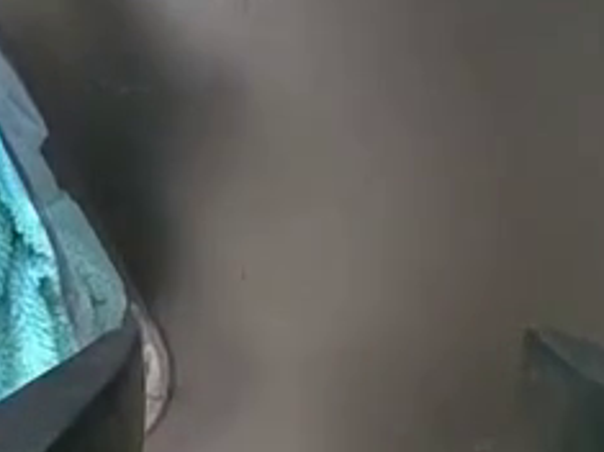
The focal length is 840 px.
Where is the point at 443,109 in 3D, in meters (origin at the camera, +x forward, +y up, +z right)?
(0.301, 0.042, 0.050)

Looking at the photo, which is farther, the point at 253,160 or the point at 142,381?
the point at 253,160

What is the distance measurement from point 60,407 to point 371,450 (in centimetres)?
21.6

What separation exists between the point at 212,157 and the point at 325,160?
0.042 m

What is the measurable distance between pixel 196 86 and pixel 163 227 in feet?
0.182

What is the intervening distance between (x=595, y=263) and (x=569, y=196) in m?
0.024

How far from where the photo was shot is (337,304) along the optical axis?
293mm

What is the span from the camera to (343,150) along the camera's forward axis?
0.995ft

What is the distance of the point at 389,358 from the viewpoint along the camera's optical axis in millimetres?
287

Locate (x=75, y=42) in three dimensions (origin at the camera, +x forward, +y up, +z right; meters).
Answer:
(0.326, 0.073, -0.090)

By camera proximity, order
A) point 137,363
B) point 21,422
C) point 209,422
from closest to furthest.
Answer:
point 21,422 < point 137,363 < point 209,422

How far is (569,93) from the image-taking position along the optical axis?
11.67 inches

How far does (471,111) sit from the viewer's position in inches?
11.80

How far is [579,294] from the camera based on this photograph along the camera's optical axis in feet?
0.929

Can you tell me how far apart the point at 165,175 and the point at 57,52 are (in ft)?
0.229

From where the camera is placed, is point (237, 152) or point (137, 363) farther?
point (237, 152)

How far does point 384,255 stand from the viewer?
294 millimetres

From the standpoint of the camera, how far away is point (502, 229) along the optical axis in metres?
0.290

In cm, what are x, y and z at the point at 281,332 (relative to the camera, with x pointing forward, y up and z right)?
(29.4, -3.8, -0.8)

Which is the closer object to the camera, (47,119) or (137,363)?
(137,363)

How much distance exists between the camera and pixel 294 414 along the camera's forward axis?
0.288 meters

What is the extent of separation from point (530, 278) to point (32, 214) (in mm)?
164

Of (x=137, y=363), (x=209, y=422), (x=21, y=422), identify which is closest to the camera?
(x=21, y=422)
